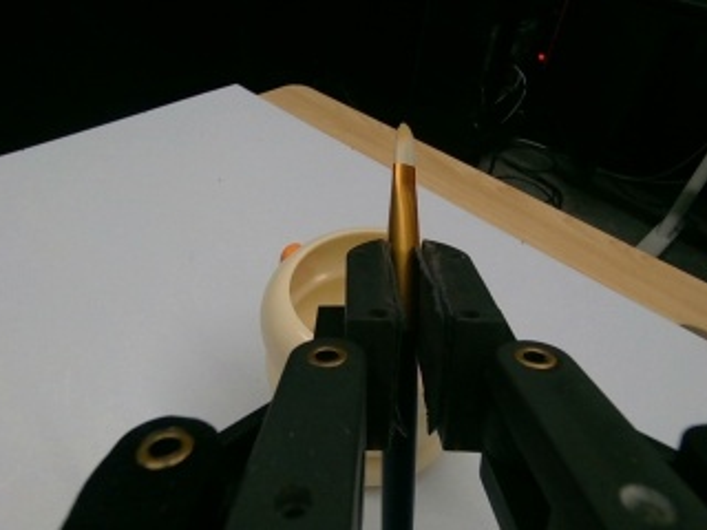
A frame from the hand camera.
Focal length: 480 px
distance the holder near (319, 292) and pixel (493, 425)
approximately 0.188 m
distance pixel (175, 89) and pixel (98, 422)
approximately 1.107 m
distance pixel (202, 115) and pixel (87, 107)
approximately 0.691 m
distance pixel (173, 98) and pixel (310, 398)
approximately 1.294 m
